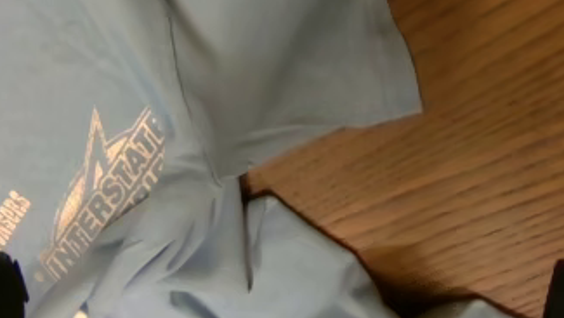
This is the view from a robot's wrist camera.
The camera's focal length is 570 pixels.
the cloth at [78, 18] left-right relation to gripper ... left
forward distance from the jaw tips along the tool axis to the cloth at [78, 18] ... 177 mm
